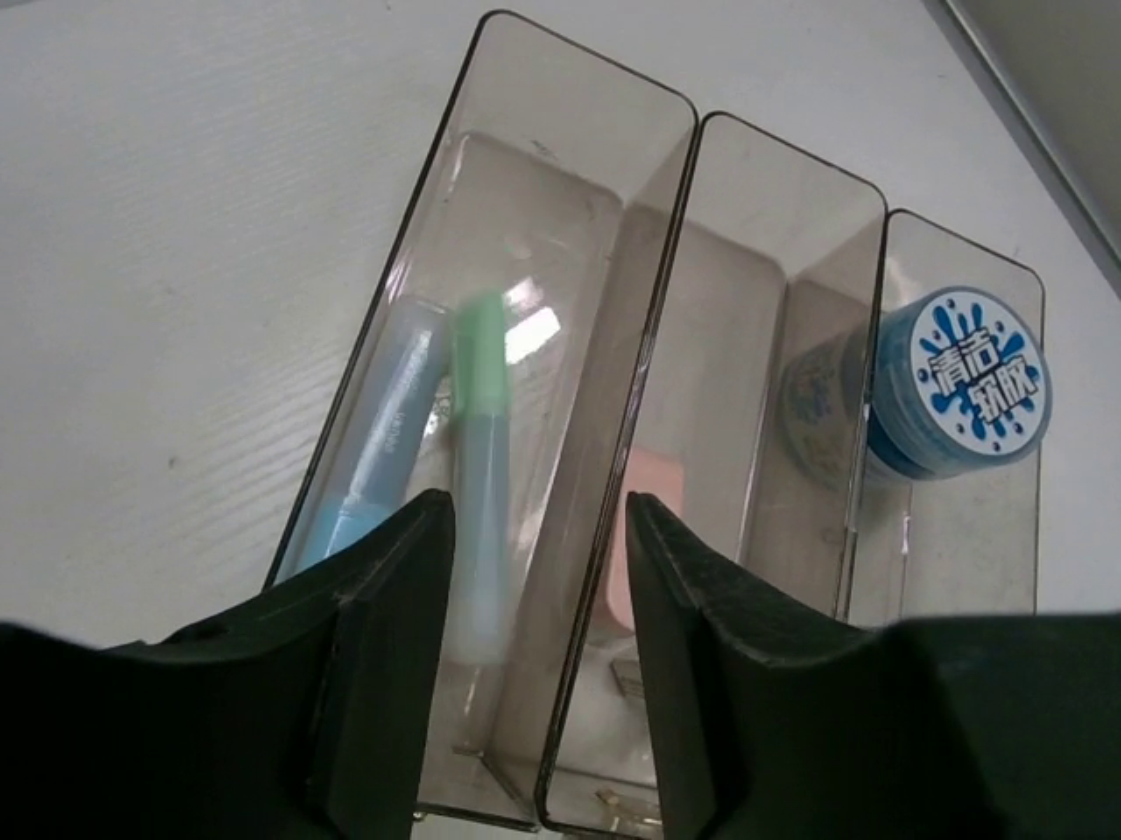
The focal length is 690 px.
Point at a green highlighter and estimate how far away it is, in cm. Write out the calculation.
Pixel: (480, 420)
Opposite edges: (475, 665), (485, 294)
Size in the image = sqrt((485 - 475)^2 + (665 - 294)^2) = 371 px
True size ≈ 12.9 cm
Depth = focal length * true size / size in the image = 690 * 12.9 / 371 = 24.0 cm
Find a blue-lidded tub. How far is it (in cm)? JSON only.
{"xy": [972, 377], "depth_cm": 23.0}
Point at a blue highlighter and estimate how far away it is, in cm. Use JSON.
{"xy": [377, 455], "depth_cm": 22.1}
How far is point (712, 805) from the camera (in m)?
0.074
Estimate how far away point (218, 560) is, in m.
0.211
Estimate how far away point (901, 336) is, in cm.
22.8
